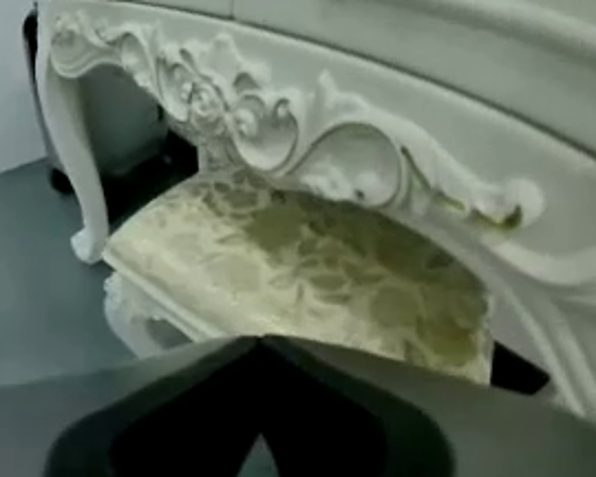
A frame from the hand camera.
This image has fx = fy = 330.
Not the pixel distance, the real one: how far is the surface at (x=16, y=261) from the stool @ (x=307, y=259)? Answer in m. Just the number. 0.814
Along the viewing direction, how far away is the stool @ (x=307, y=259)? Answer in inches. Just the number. 11.1
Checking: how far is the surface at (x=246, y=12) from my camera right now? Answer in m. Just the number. 0.137
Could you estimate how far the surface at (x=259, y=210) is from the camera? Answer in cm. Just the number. 30.8
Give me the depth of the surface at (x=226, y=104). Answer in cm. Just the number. 17.0
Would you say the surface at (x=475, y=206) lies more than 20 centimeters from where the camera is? No
